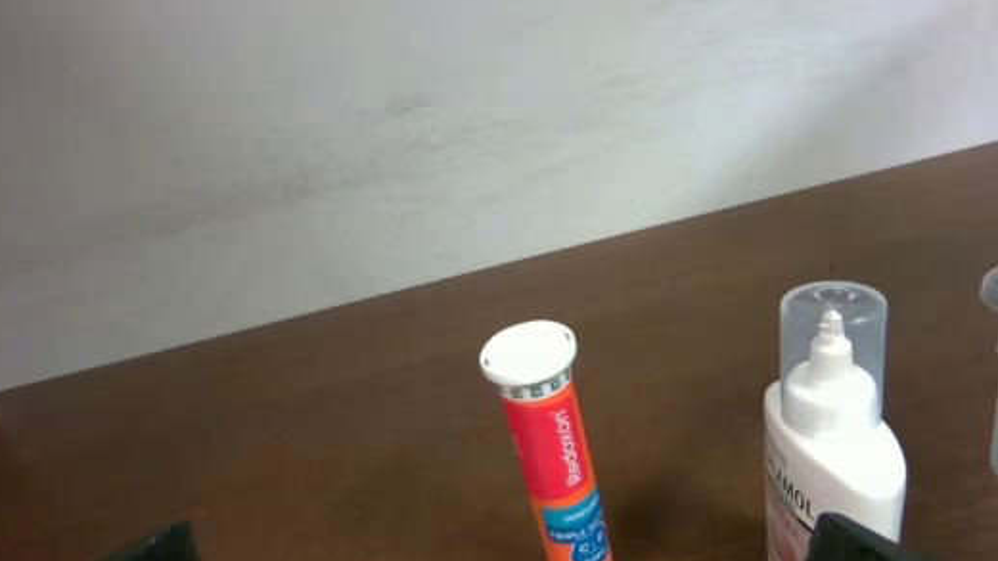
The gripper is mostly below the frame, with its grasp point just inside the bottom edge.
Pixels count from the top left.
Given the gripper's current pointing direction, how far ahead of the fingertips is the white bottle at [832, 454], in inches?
3.6 in
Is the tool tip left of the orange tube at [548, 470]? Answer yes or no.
yes
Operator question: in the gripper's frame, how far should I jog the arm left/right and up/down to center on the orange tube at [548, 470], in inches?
0.6 in right / 3.0 in down
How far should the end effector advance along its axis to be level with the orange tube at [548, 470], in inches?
4.5 in
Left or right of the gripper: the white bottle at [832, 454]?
right
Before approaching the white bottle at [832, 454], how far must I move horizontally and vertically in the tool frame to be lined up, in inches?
4.1 in right / 2.0 in down
